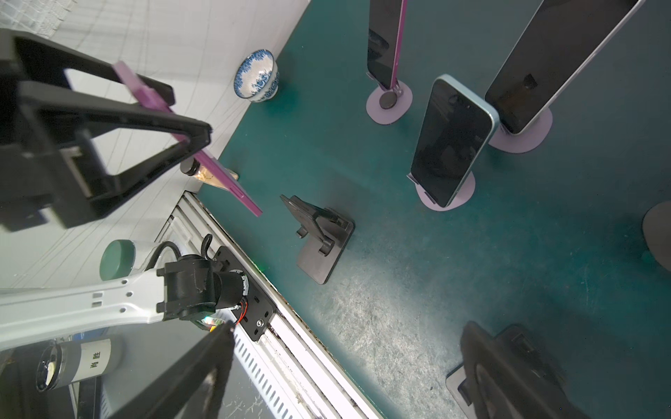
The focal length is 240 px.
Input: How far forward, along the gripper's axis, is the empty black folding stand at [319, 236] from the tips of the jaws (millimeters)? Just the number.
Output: 234
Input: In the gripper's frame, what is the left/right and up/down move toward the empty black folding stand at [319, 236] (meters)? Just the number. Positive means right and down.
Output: [-0.039, 0.111]
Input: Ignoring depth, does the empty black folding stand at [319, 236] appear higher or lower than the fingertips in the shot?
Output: higher
